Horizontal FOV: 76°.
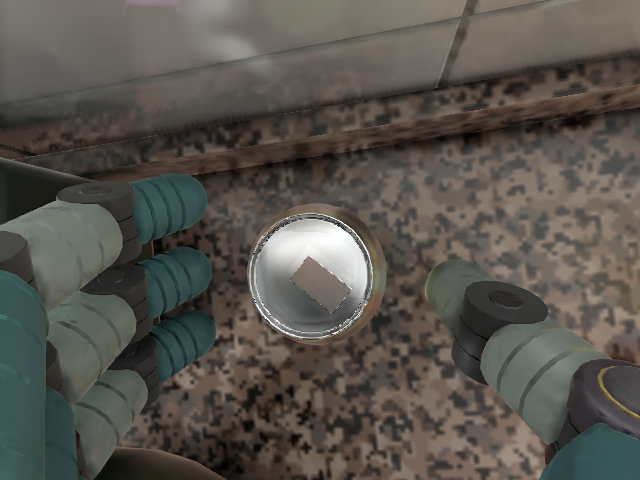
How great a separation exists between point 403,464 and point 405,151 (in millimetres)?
215

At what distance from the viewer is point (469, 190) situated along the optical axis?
27.8 centimetres

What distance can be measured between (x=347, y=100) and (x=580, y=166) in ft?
0.53

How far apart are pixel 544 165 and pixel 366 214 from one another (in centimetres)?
12.1

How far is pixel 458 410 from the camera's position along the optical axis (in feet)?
0.91

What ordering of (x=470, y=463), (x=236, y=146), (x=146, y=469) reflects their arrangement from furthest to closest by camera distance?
(x=470, y=463)
(x=236, y=146)
(x=146, y=469)

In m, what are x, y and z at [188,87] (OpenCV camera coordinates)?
(-0.065, -0.075, 0.202)

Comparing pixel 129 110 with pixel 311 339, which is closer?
pixel 311 339

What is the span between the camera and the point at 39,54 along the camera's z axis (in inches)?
6.26

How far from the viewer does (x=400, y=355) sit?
282 millimetres

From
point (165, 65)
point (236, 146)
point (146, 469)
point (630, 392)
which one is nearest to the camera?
point (630, 392)

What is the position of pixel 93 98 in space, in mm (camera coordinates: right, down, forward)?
(-112, -70, 202)

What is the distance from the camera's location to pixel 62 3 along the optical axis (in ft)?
0.43

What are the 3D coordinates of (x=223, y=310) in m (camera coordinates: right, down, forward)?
(-0.071, 0.052, 0.302)

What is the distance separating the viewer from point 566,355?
13.3 cm

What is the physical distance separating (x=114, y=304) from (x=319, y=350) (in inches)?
6.52

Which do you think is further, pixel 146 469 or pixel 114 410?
pixel 146 469

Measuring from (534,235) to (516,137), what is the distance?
6.7 centimetres

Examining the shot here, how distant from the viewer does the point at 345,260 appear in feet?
0.58

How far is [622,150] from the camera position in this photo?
26.5cm

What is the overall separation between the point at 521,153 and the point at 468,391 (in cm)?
16.3

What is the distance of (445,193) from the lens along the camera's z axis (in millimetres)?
281

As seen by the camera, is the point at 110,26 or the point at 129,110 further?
the point at 129,110
